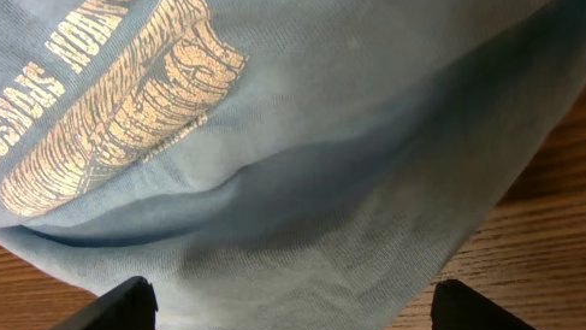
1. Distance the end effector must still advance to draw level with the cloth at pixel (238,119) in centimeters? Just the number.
2.4
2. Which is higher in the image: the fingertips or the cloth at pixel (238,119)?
The cloth at pixel (238,119)
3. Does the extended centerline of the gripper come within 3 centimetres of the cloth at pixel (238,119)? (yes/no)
No
